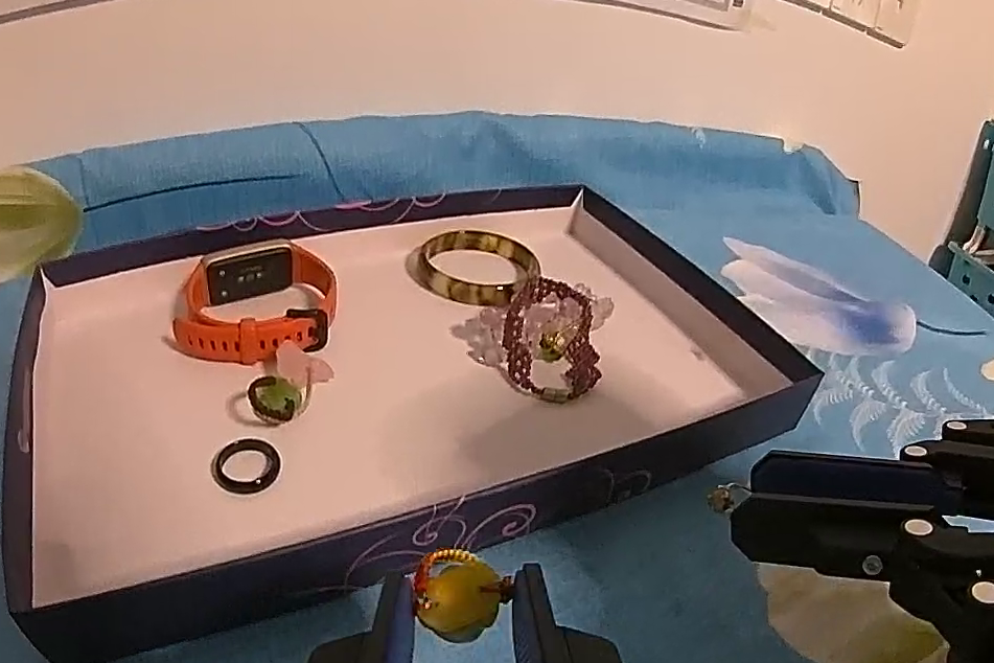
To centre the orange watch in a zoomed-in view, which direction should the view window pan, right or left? Left
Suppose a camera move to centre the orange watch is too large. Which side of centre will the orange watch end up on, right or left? Right
